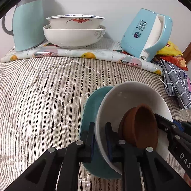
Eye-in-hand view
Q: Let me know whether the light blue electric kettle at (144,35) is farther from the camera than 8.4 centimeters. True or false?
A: True
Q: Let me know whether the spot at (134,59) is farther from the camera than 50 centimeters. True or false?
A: False
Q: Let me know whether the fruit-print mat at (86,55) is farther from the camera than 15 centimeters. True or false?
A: True
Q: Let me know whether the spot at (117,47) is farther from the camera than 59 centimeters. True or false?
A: False
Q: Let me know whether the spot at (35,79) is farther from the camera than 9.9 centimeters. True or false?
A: True
